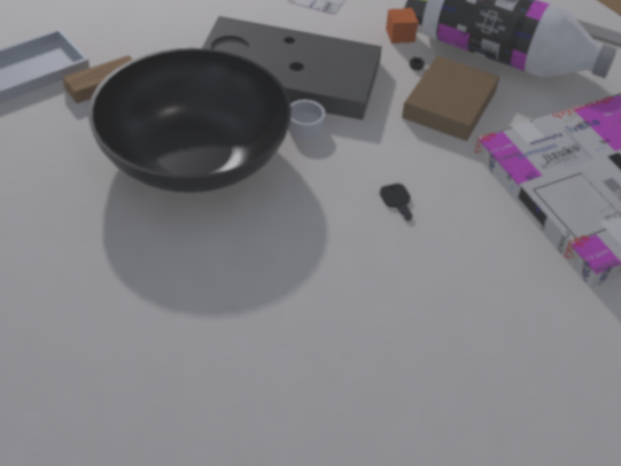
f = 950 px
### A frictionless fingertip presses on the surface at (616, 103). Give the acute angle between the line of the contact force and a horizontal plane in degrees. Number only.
90

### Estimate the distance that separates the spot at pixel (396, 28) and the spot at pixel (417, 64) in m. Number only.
0.047

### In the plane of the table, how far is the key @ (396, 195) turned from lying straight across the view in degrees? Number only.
70

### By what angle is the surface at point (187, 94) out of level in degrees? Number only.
41

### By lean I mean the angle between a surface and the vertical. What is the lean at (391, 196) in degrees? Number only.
89

